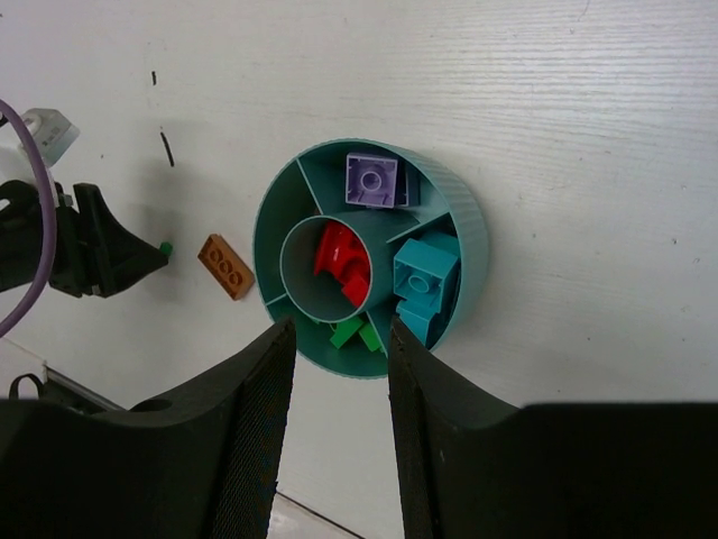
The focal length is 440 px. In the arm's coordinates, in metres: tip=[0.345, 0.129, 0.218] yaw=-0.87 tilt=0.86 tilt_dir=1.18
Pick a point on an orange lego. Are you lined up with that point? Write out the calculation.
Orange lego: at (232, 274)
Spot straight below the gripper: (439, 282)
Gap right in the image ≈ -0.240 m
Gap up in the image ≈ -0.025 m
Image right, in the arm's axes = (cos(yaw), sin(yaw)) = (cos(-0.87), sin(-0.87)) = (0.645, -0.764)
Image up, in the arm's axes = (-sin(yaw), cos(yaw)) = (0.764, 0.645)
Move = gap right × image right + gap up × image up = -0.240 × (0.645, -0.764) + (-0.025) × (0.764, 0.645) = (-0.174, 0.167) m
New position = tip + move = (0.345, 0.129) + (-0.174, 0.167) = (0.171, 0.296) m
Length of the move = √((-0.174)² + 0.167²) = 0.241 m
Lined up (within 0.02 m)? 0.241 ≥ 0.02, so no
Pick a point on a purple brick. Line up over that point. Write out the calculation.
Purple brick: at (373, 174)
Spot straight below the gripper: (439, 282)
Gap right in the image ≈ -0.057 m
Gap up in the image ≈ 0.061 m
Image right, in the arm's axes = (cos(yaw), sin(yaw)) = (cos(-0.87), sin(-0.87)) = (0.645, -0.764)
Image up, in the arm's axes = (-sin(yaw), cos(yaw)) = (0.764, 0.645)
Move = gap right × image right + gap up × image up = -0.057 × (0.645, -0.764) + 0.061 × (0.764, 0.645) = (0.010, 0.083) m
New position = tip + move = (0.345, 0.129) + (0.010, 0.083) = (0.355, 0.212) m
Length of the move = √(0.010² + 0.083²) = 0.084 m
Lined up before the move (within 0.02 m)? 0.084 ≥ 0.02, so no
